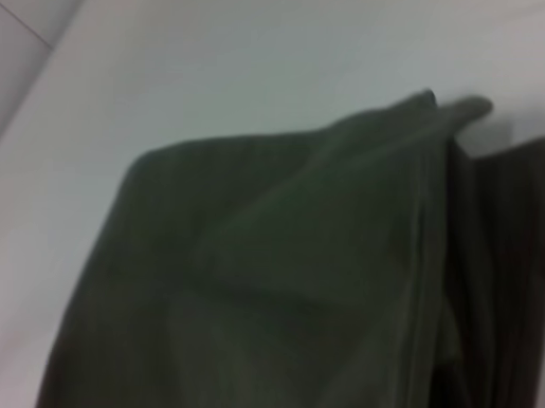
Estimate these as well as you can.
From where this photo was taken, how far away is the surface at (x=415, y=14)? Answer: Approx. 16.2 in.
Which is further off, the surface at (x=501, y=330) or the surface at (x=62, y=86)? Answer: The surface at (x=62, y=86).
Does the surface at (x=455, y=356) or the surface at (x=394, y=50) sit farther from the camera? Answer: The surface at (x=394, y=50).
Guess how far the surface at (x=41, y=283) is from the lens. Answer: Approx. 21.0 in.
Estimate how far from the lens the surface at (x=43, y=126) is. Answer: Approx. 30.8 in.
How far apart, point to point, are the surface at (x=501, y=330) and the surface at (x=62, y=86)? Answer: Approx. 27.9 in.
